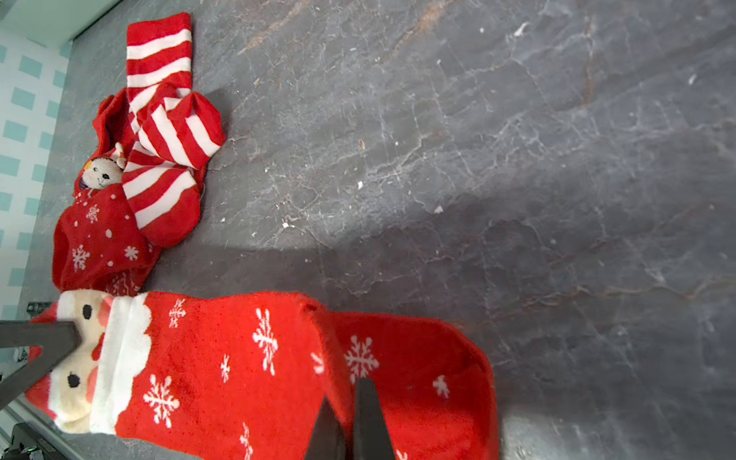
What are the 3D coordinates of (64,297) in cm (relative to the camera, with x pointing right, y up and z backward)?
(-18.4, -3.8, -19.4)

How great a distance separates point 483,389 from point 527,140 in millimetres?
110

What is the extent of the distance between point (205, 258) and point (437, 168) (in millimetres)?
208

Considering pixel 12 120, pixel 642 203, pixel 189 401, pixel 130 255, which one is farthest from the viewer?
pixel 12 120

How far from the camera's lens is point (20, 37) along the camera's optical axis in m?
0.576

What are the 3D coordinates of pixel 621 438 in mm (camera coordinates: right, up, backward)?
(95, -74, -138)

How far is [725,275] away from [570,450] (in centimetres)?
8.3

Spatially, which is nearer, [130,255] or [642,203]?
[642,203]

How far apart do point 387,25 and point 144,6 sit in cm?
41.0

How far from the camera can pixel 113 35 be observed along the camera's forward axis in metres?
0.475

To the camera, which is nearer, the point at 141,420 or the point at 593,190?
the point at 593,190

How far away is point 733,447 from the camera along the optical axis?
12.5 cm

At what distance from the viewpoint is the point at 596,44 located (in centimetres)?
16.3

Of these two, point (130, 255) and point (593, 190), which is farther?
point (130, 255)

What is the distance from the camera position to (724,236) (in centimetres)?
13.4

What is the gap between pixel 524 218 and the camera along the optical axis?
0.167 metres

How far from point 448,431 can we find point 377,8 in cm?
23.6

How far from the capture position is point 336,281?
0.213m

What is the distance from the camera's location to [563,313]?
15.3 cm

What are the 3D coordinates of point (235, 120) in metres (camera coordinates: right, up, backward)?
(-0.118, 0.091, -0.292)

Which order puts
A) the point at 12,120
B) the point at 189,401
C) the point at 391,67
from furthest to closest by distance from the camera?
the point at 12,120 → the point at 391,67 → the point at 189,401

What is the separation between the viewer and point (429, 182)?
193 millimetres

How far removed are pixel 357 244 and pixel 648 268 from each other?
13.4 centimetres
